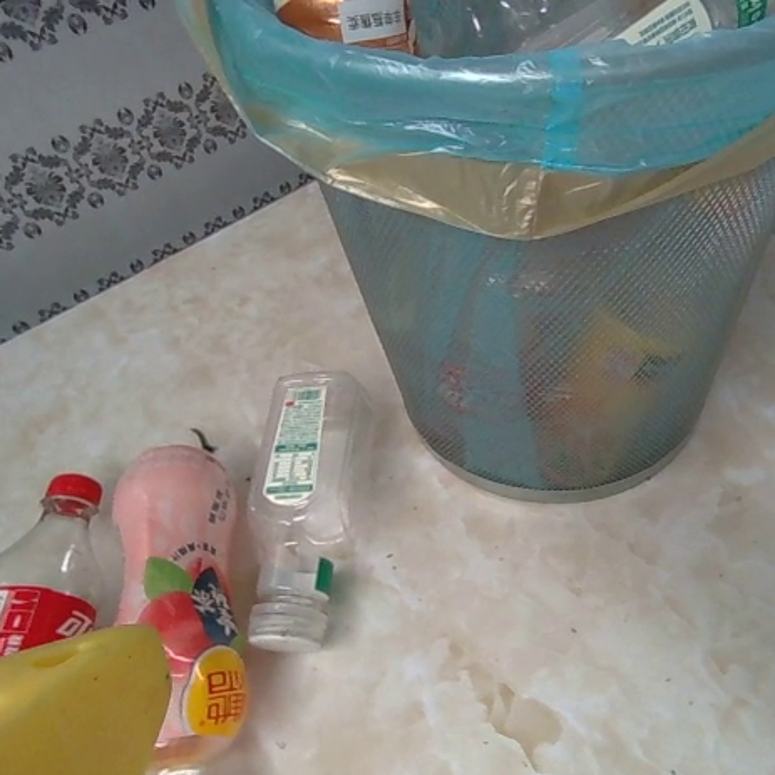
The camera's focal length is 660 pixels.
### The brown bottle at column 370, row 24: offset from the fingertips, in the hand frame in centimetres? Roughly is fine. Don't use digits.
Five centimetres to the left; ten centimetres up; twenty-three centimetres forward

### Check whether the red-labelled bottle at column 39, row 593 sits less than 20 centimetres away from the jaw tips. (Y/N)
N

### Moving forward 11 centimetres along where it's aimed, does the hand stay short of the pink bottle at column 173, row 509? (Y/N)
Y

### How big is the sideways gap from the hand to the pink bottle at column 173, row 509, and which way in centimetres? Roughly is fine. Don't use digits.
Seventeen centimetres to the left

